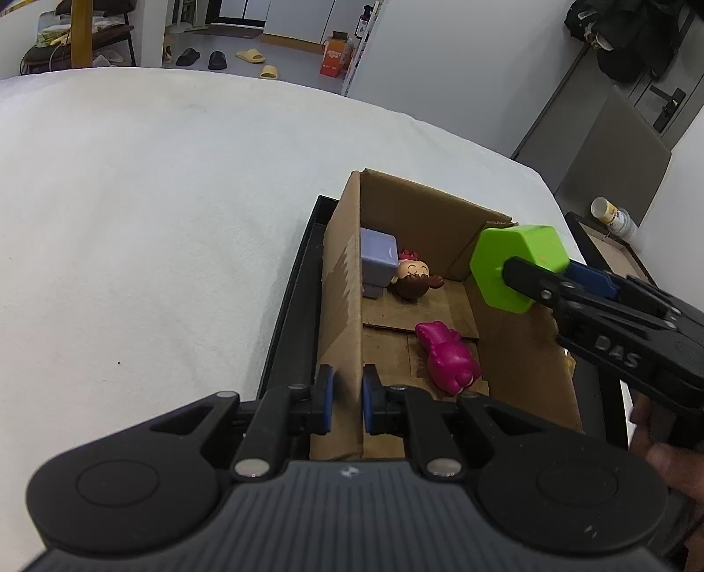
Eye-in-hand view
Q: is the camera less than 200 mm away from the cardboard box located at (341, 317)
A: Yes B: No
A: A
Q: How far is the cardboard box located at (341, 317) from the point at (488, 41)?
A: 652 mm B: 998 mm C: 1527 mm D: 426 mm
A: C
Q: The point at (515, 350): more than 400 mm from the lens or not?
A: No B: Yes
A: A
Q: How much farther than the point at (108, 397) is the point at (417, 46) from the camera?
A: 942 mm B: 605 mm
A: A
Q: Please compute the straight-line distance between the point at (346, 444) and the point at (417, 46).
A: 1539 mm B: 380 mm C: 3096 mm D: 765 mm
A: A
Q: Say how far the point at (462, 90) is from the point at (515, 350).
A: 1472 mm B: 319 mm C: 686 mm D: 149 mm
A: A
